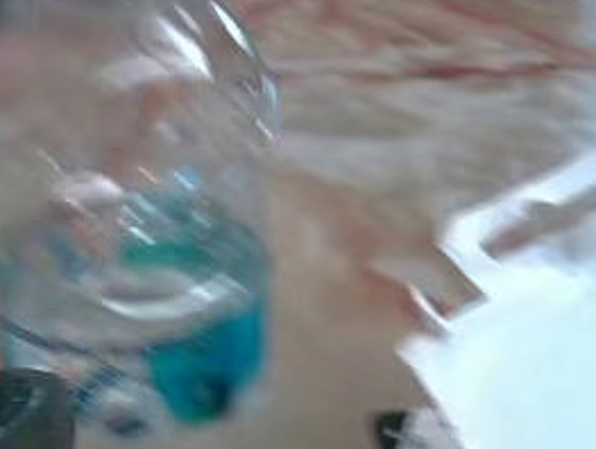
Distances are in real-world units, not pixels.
Q: Please compute the straight-line distance between the spot at pixel (32, 146) and the spot at pixel (64, 123).
A: Straight-line distance, the spot at pixel (32, 146) to the spot at pixel (64, 123): 7mm.
Q: Depth check: which is nearer the camera, the bottle seen at (125, 193) or the spot at pixel (520, 150)?
A: Comparing the bottle seen at (125, 193) with the spot at pixel (520, 150), the nearer to the camera is the bottle seen at (125, 193).
Q: Between the spot at pixel (32, 146) and the spot at pixel (409, 51), which is further from where the shot was taken?
A: Of the spot at pixel (409, 51) and the spot at pixel (32, 146), the one sitting further away is the spot at pixel (409, 51).
Q: Can you measure the spot at pixel (137, 143) to the bottle seen at (125, 193)?
A: The distance separating the spot at pixel (137, 143) and the bottle seen at (125, 193) is roughly 8mm.
Q: From the camera, how far is the spot at pixel (64, 123)?
A: The camera sees the spot at pixel (64, 123) at a depth of 144mm.
